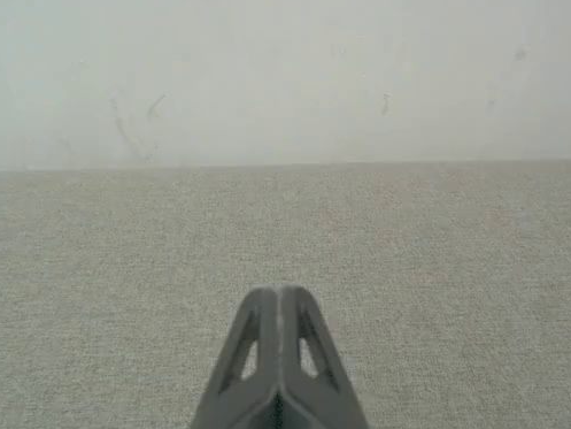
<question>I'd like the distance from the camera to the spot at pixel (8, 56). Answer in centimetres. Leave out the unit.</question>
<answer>53.1</answer>
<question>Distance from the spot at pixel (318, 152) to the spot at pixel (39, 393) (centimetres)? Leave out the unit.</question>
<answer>39.6</answer>
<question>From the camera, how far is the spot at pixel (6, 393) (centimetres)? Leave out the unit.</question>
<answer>24.1</answer>
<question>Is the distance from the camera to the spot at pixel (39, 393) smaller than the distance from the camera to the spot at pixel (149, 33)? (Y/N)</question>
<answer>Y</answer>
